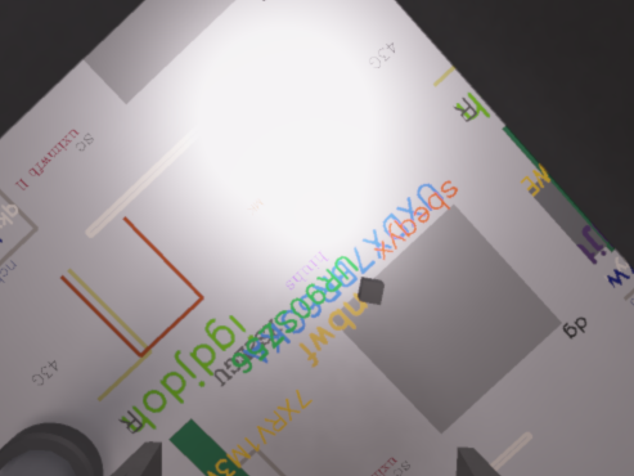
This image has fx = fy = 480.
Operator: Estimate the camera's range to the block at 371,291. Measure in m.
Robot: 0.405 meters
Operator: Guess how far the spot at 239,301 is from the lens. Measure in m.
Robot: 0.421 meters
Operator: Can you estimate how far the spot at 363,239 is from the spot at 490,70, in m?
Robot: 0.849 meters
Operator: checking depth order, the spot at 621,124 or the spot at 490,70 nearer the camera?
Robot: The spot at 621,124
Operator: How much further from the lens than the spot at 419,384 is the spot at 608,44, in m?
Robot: 0.295 meters
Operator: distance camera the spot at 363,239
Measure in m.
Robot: 0.418 meters
